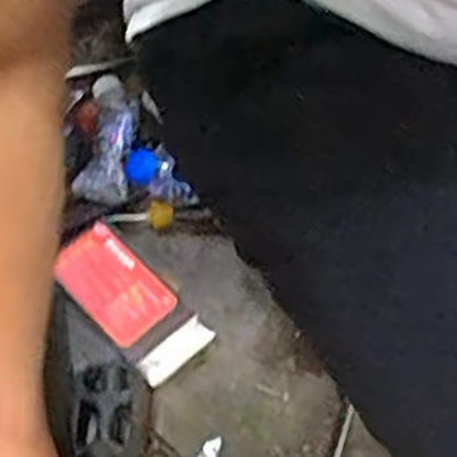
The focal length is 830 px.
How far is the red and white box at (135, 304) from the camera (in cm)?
80.3
